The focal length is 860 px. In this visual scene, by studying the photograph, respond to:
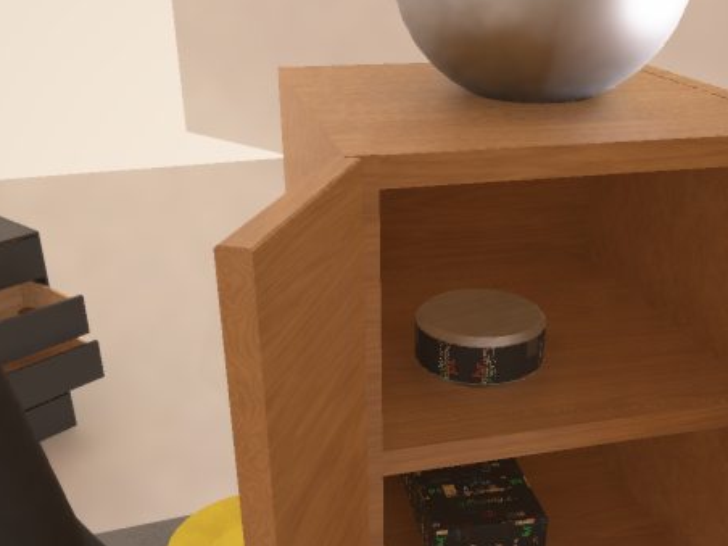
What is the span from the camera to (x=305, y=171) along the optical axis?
550mm

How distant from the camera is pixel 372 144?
0.429m

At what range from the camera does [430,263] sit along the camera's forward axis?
72.7 centimetres

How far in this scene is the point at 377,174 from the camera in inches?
16.20

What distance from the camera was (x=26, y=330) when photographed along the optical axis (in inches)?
83.51

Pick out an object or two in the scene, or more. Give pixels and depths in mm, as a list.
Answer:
- bowl (540, 24): 462 mm
- can (480, 337): 521 mm
- box (477, 517): 603 mm

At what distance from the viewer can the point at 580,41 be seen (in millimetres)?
467

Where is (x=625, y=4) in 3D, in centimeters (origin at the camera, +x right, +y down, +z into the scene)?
(13.8, -14.1, 46.0)

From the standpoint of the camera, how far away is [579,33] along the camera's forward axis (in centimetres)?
46.4

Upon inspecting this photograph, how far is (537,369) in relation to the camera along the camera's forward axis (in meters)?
0.544
